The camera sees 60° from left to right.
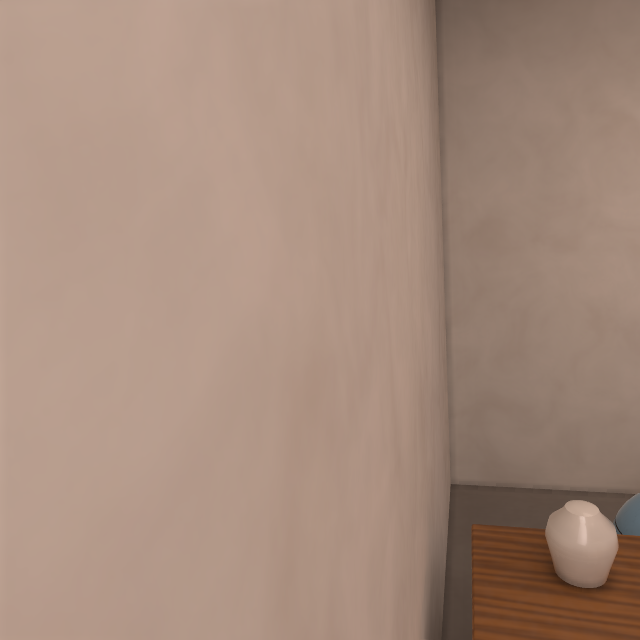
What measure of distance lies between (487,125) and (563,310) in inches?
49.10

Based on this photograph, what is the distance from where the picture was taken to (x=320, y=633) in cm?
61.3

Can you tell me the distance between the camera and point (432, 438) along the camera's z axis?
234.0 centimetres

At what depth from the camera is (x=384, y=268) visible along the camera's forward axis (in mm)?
1128

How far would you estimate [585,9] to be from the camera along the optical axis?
314.5 centimetres

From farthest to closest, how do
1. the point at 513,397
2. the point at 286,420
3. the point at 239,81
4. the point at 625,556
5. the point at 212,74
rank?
the point at 513,397
the point at 625,556
the point at 286,420
the point at 239,81
the point at 212,74

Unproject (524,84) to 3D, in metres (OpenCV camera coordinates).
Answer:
(1.210, -1.394, 3.306)

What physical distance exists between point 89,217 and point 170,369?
101mm

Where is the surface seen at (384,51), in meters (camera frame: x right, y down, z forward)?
(0.138, -0.574, 1.194)

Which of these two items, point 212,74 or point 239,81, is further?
point 239,81

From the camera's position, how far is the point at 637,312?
343.3cm

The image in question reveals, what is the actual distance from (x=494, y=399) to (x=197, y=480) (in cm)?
367.8

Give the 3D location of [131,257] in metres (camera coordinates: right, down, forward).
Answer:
(-0.096, -0.032, 0.285)

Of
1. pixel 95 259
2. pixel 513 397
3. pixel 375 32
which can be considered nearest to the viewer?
pixel 95 259

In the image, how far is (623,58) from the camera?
3153 millimetres

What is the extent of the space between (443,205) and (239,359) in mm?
3361

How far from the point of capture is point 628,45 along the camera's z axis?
10.279 ft

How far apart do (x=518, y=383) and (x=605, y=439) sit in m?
0.658

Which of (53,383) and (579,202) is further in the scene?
(579,202)

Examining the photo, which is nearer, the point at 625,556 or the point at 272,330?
the point at 272,330

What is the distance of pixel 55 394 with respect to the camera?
0.759 feet

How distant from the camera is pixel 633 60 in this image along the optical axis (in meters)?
3.143

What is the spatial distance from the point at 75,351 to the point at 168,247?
0.097 m
